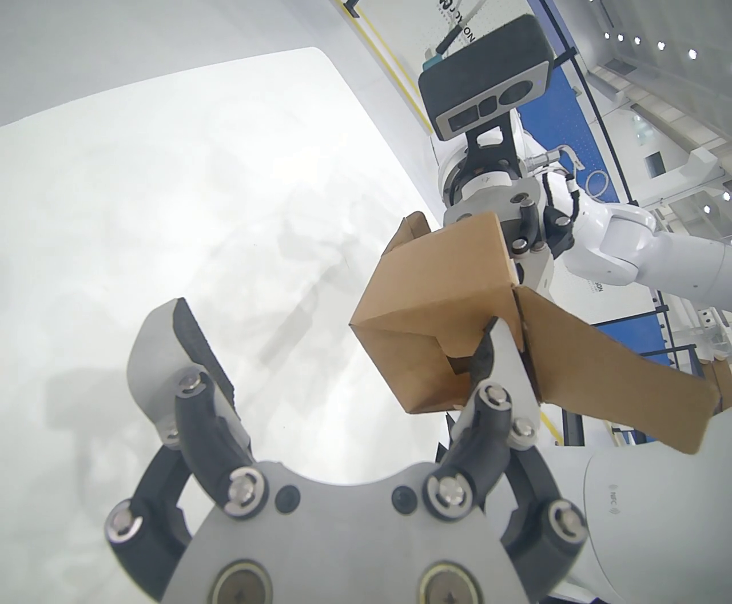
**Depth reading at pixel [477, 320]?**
12.2 cm

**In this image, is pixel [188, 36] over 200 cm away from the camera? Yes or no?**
no

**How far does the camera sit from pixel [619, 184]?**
228.3 cm

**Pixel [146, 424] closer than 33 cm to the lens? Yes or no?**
yes

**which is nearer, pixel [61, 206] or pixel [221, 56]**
pixel [61, 206]

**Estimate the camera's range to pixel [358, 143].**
49.8 cm

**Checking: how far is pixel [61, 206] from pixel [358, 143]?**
44.8 cm

